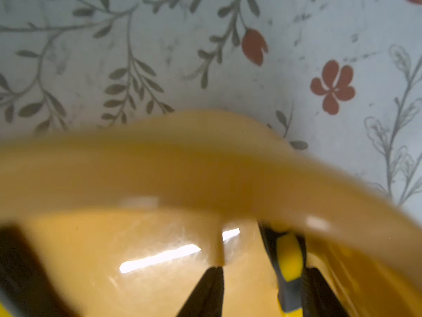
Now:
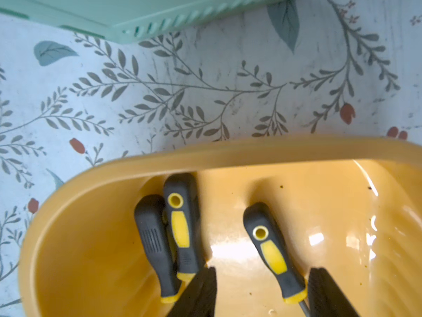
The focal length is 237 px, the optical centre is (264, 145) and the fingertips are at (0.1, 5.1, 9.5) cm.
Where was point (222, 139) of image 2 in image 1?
[54, 119]
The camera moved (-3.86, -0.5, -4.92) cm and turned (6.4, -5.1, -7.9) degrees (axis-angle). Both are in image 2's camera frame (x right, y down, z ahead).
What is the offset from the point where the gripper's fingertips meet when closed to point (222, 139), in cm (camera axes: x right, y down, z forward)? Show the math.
Match in image 1: (54, 119)
Lens distortion: small
Corrected for the turn = (54, 119) rotated by (-6.4, 5.1, 7.9) degrees = (94, 121)
Disparity in x = 94 - 222 = -128 px
Pixels from centre = 94 - 264 = -170 px
Depth = (focal length * move right - pixels from centre * move ahead) / disparity = (237 * (-3.86) - (-170) * (-4.92)) / (-128) = (-914.82 - 836.4) / (-128) = -1751.22 / (-128) = 13.7 cm
Right of the camera = (x - centre x) * depth / focal length = (222 - 264) * 13.7 / 237 = -2.4 cm
Down from the camera = (y - centre y) * depth / focal length = (139 - 145) * 13.7 / 237 = -0.3 cm
From the fingertips = (right, down, depth) - fingertips = (-2.4, -0.3, 13.7) - (0.1, 5.1, 9.5) = (-2.5, -5.4, 4.2) cm
Would closing now pinch that exact spot? no
